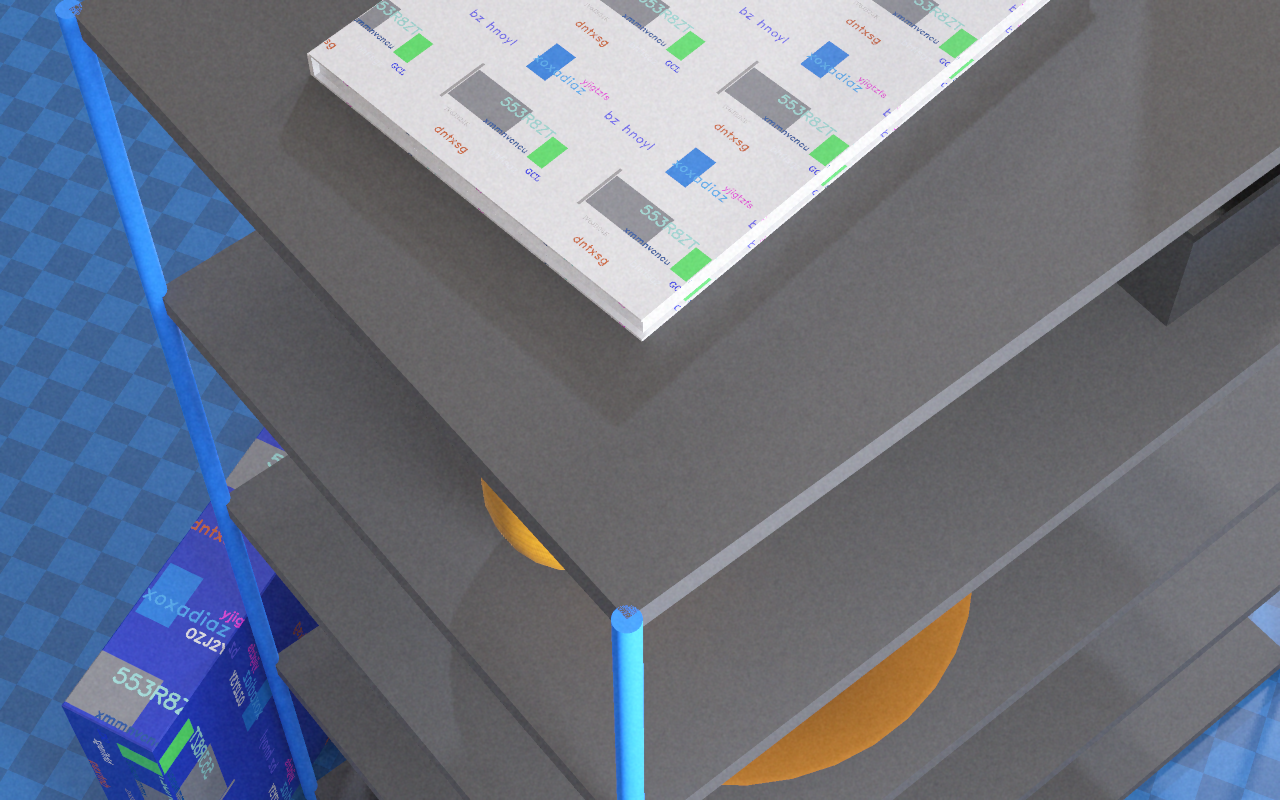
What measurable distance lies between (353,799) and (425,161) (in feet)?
2.066

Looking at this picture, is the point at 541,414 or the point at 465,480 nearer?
the point at 541,414

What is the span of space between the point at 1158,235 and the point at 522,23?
208 millimetres

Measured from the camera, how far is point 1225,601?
1.138m

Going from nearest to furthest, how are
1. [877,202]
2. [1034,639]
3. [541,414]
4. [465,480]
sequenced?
[541,414] < [877,202] < [465,480] < [1034,639]

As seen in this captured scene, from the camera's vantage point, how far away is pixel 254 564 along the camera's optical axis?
111.3 centimetres

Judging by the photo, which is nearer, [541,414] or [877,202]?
[541,414]

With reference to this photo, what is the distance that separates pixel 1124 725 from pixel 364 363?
0.599 m

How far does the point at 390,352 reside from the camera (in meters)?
0.660

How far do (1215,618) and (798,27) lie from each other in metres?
0.532

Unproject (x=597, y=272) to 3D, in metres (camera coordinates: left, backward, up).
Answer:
(0.012, -0.662, 0.037)

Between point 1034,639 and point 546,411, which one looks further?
point 1034,639

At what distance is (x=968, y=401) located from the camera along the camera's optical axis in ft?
2.738

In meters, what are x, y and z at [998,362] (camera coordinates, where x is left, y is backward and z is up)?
(-0.105, -0.666, 0.011)

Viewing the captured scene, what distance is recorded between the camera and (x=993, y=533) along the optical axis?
0.804 metres

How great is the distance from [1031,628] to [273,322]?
344 mm

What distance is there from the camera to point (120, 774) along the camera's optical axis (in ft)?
3.660

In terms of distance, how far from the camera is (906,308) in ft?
2.191

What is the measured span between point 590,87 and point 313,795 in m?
0.657

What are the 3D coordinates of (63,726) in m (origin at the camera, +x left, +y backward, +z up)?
(0.327, -1.285, -0.185)

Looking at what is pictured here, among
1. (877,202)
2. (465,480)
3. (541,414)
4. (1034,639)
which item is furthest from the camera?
(1034,639)

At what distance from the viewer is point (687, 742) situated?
0.760 meters

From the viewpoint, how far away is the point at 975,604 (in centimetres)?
96.3
